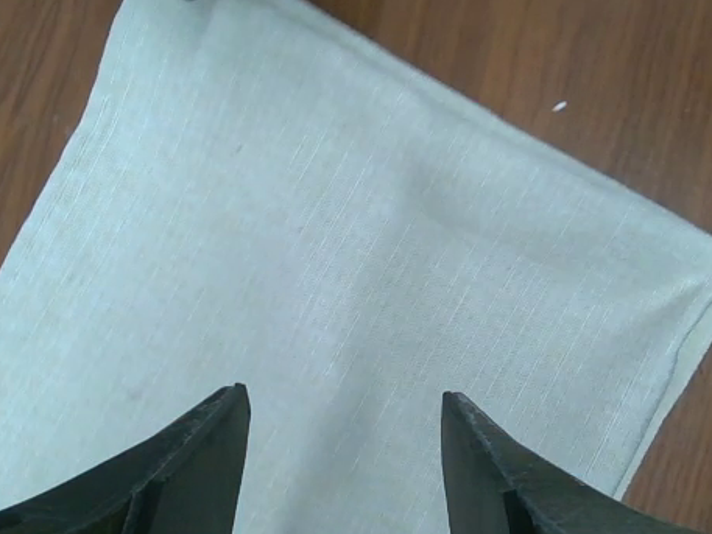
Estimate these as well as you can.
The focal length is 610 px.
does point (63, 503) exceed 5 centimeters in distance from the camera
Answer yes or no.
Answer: yes
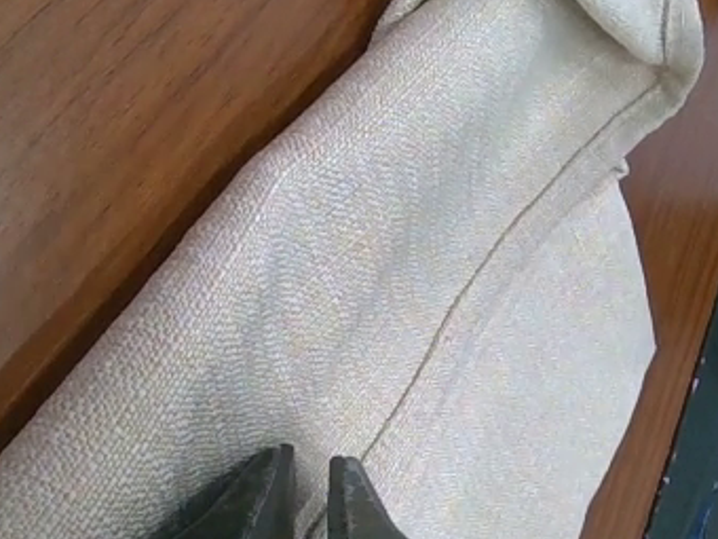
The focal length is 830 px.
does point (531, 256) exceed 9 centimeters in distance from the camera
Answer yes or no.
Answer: yes
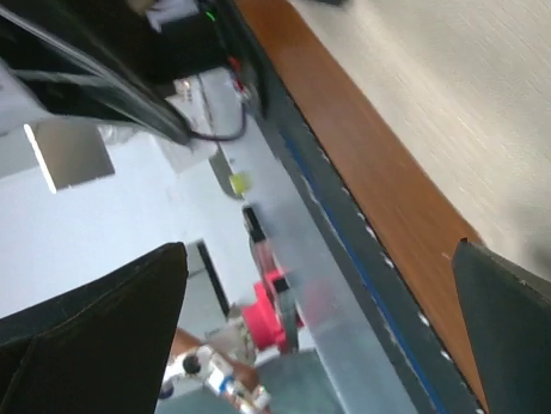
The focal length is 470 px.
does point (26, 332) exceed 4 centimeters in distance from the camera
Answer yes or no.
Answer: yes
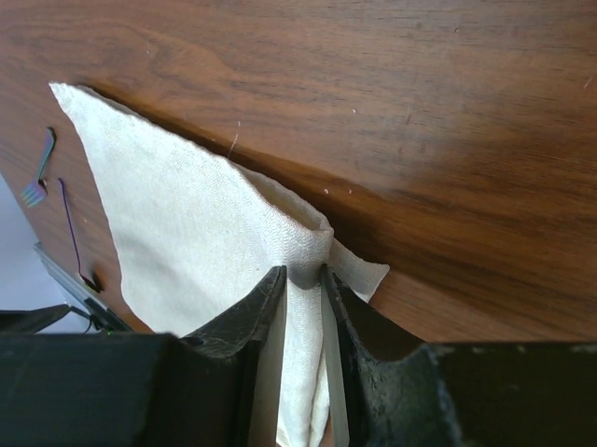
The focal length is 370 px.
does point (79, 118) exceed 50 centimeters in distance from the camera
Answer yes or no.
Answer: no
